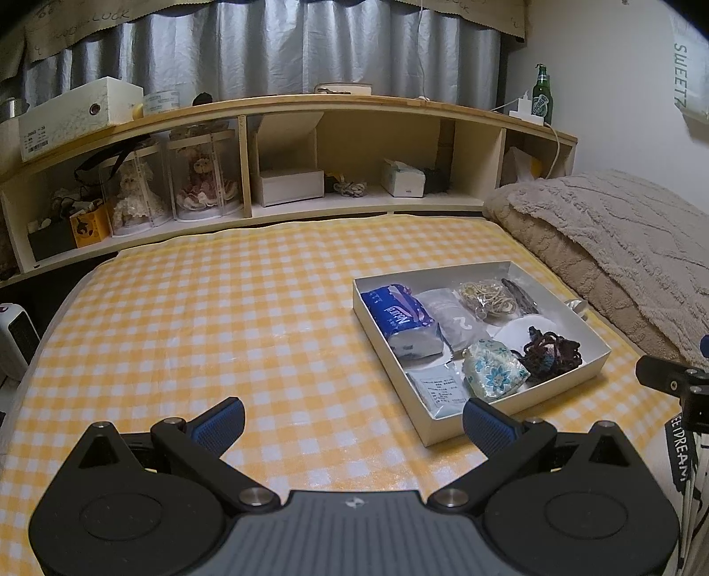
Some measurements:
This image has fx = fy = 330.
Question: Quick one: depth of point <472, 98>? (Unit: inches)
Answer: 37.9 in

Question: From this vantage point, how far off is the blue tissue pack at pixel <406, 321>? (Unit: inches)
Answer: 15.7 in

Question: What distance separates the shallow white box at pixel <443, 429> from the camera? (Unit: inches)
Answer: 12.3 in

Question: Is the floral pouch at pixel <494, 370> more than 9 in from where the picture was taken? Answer yes or no.
Answer: Yes

Question: Give the 3D distance separating the floral pouch at pixel <494, 370> and the grey pouch at pixel <452, 318>. (Unit: inches)
Answer: 5.1 in

Question: I'd like the distance from the camera to the grey pouch at pixel <452, 318>. (Unit: inches)
Answer: 18.4 in

Question: Tell me whether the wooden headboard shelf at pixel <288, 110> is closer to the camera than point <233, 172>. Answer yes or no.
Answer: Yes

Question: Compute the norm of the vector from the blue tissue pack at pixel <406, 321> to the folded beige blanket at pixel <621, 247>. (Unit: inches)
Answer: 20.3 in

